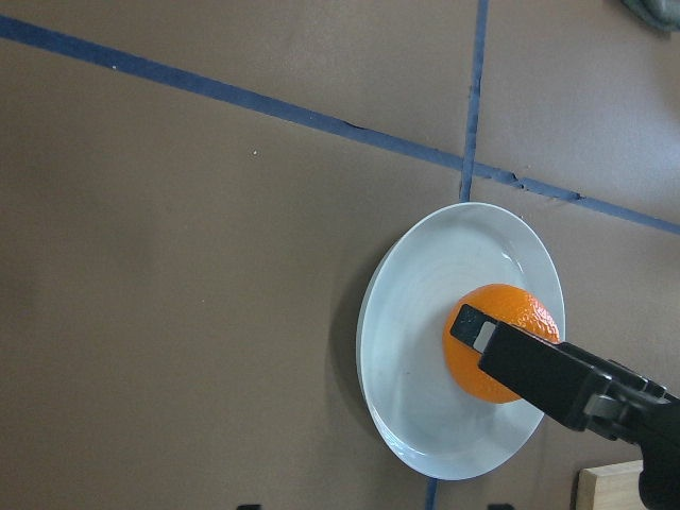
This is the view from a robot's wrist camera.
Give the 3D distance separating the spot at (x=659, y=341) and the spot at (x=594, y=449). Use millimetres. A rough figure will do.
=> 136 millimetres
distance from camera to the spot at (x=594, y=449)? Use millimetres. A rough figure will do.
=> 436 millimetres
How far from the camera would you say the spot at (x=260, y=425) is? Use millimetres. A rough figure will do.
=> 281 millimetres
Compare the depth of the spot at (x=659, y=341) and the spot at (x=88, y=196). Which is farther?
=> The spot at (x=659, y=341)
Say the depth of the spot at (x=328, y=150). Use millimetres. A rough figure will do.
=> 300 millimetres
